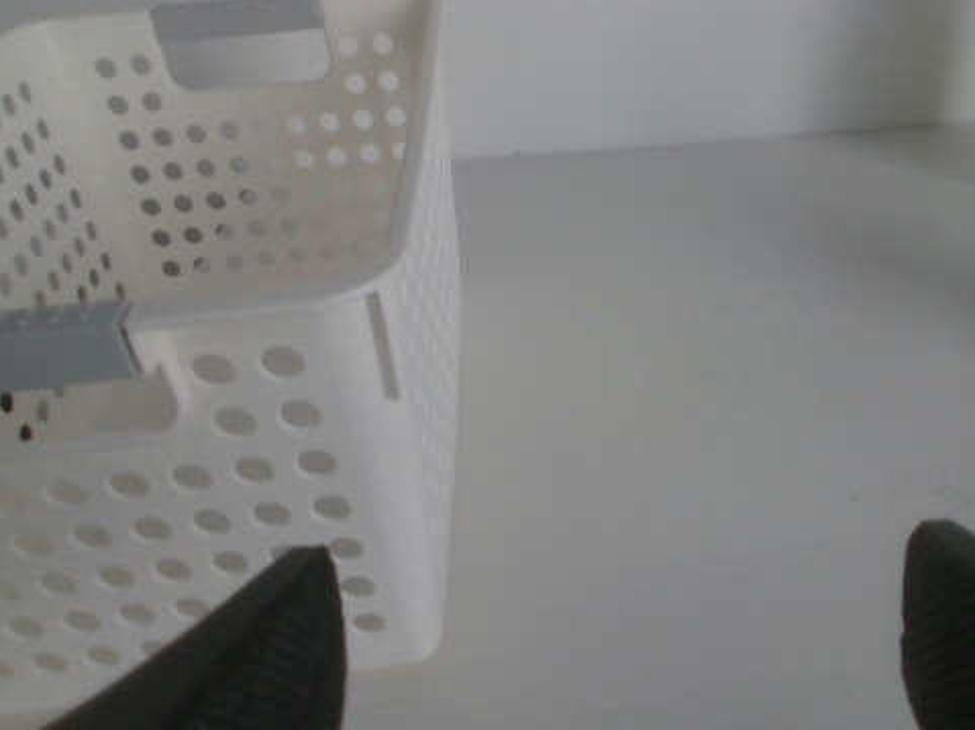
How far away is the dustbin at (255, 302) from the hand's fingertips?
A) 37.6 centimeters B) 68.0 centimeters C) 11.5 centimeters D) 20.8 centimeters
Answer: C)
